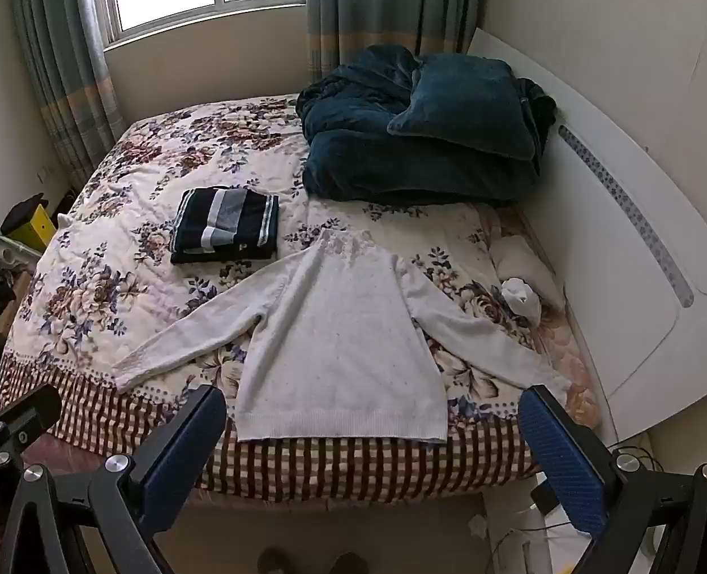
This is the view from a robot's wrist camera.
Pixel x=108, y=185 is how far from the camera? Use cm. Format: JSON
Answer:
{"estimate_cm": 122.2}
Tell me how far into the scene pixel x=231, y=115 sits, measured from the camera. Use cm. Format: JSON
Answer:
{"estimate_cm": 148.7}
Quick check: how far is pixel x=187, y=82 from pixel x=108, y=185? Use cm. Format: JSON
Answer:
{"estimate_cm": 89.4}
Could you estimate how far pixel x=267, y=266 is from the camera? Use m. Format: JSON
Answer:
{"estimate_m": 0.940}
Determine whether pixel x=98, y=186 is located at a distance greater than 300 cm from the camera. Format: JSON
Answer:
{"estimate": false}
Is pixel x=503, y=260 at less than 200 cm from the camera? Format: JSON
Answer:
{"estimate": true}
